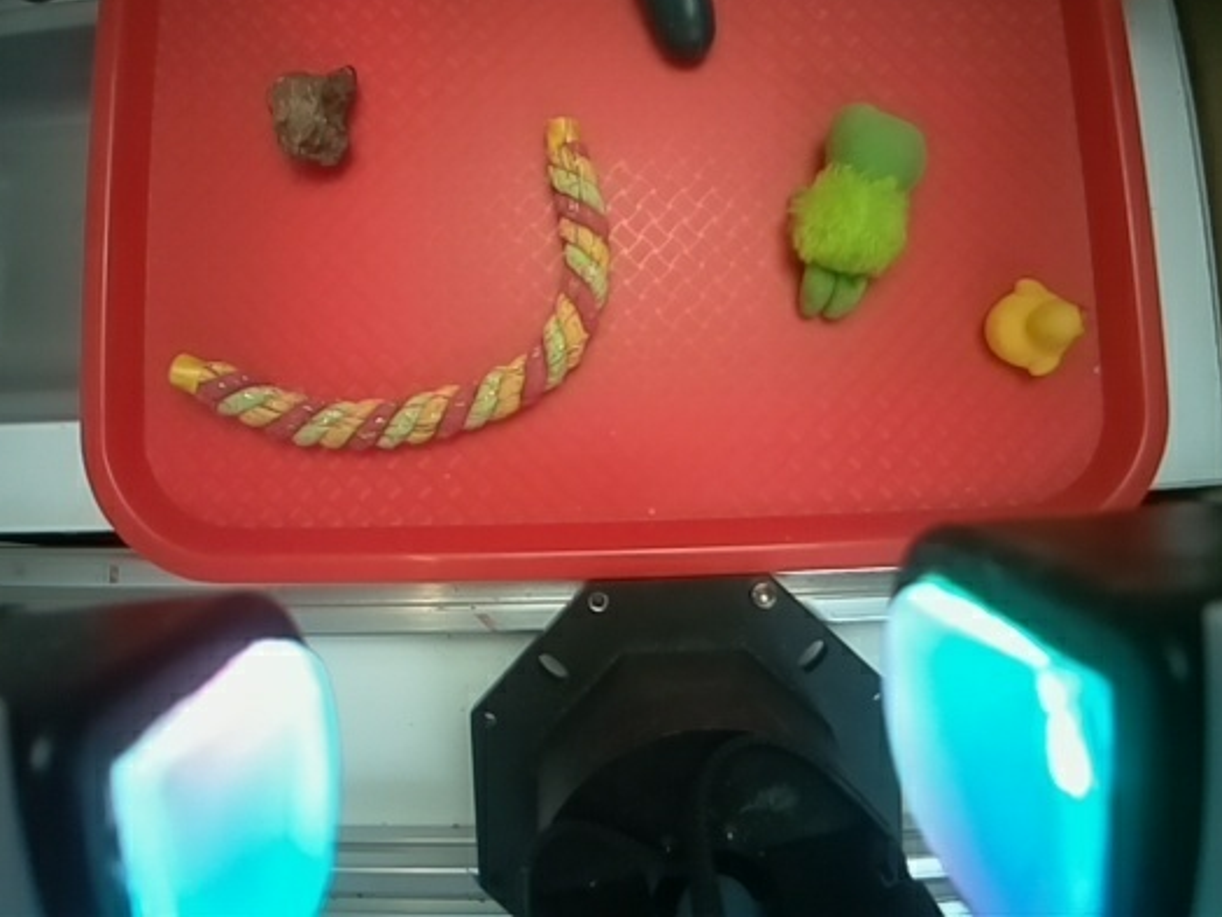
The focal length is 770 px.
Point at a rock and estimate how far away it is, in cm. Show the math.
Location: (313, 115)
Opposite edges: (312, 73), (312, 164)
Apparent size = 164 - 73 = 91 px
Actual size ≈ 3.3 cm
Distance = focal length × actual size / apparent size = 770 × 3.3 / 91 = 27.9 cm
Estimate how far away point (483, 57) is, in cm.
30.3
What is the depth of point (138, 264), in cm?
28.8
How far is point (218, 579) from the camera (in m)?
0.274
